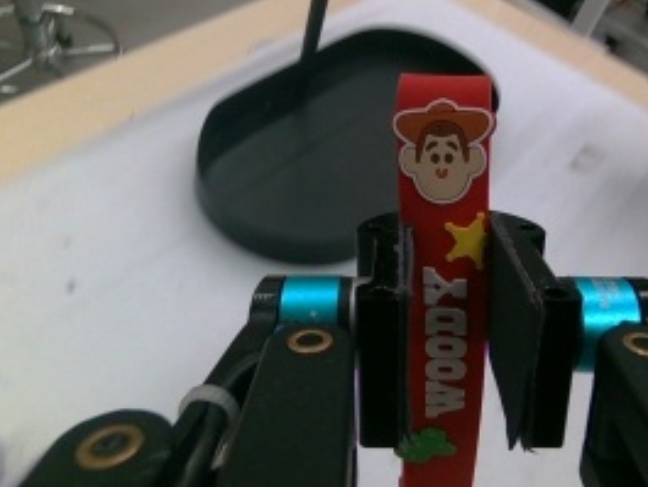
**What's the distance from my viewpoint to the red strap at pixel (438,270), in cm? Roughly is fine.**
9

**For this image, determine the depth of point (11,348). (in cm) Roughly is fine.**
30

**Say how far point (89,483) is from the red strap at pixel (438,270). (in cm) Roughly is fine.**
6

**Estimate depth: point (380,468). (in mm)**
279

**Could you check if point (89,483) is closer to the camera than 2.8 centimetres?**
No.

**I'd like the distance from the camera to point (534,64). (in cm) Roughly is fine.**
56

